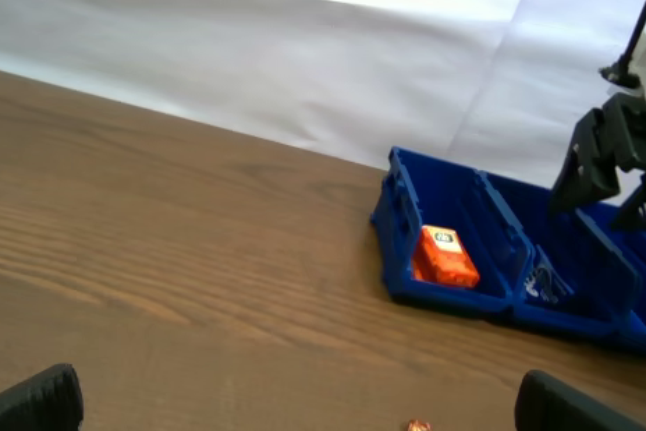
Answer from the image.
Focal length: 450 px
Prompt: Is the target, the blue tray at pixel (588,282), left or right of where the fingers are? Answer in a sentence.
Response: With respect to the fingers, the blue tray at pixel (588,282) is located on the right.

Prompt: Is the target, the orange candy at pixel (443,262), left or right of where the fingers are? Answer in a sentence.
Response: With respect to the fingers, the orange candy at pixel (443,262) is located on the right.

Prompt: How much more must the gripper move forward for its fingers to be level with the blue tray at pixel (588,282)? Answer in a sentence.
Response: The fingertips would draw level with the blue tray at pixel (588,282) after a forward move of 11.7 in.

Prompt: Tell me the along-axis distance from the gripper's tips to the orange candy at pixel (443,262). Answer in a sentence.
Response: Only counting the approach direction, the orange candy at pixel (443,262) is forward of the fingertip plane by 10.6 in.

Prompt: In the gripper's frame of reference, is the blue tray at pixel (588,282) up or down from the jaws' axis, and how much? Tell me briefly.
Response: It's 6.2 in down.

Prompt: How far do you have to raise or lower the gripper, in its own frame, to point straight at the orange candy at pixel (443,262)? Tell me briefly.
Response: Move 4.8 in down.

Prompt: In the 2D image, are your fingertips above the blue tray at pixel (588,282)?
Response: No.

